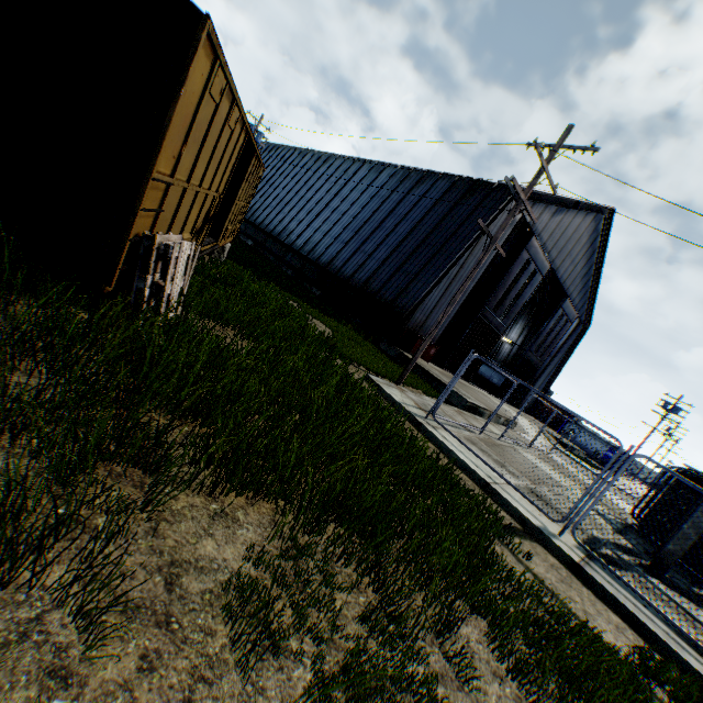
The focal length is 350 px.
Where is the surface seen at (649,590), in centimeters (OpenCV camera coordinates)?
(598, 479, 705)

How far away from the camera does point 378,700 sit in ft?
7.23

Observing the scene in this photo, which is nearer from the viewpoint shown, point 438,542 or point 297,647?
point 297,647

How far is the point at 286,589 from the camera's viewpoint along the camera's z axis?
2494mm

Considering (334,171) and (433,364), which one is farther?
(334,171)

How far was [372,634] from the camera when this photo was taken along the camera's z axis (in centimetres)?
262

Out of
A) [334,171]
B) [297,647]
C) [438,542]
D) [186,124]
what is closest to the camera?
[297,647]

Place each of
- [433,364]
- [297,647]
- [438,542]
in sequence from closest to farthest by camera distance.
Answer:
[297,647], [438,542], [433,364]

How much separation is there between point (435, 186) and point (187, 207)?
2065cm

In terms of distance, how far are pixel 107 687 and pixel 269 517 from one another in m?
1.56

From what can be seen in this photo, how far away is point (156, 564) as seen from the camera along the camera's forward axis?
2.18 m

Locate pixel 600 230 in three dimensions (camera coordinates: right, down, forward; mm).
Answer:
(19664, -9593, 27781)

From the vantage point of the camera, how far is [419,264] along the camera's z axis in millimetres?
20547

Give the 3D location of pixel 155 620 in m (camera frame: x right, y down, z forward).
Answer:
(-1.06, 1.46, 1.91)

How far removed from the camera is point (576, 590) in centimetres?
545

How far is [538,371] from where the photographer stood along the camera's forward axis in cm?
3488

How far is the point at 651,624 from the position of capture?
5.47 metres

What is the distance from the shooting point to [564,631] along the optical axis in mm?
3807

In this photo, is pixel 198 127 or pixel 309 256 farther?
pixel 309 256

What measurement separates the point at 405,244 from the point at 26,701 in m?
22.6

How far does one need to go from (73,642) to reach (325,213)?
1177 inches

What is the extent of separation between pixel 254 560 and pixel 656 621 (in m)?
7.10

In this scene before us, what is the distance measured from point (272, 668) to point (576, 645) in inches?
132
